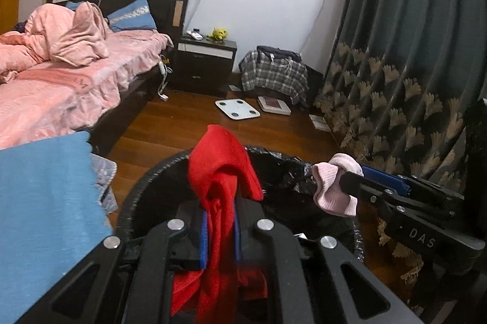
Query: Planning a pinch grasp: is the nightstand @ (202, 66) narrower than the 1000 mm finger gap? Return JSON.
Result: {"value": true}
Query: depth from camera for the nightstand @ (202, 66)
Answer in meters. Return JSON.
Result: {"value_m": 1.66}
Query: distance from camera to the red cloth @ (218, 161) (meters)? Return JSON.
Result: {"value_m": 0.10}
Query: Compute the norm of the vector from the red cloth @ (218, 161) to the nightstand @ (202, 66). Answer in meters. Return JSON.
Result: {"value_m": 1.67}
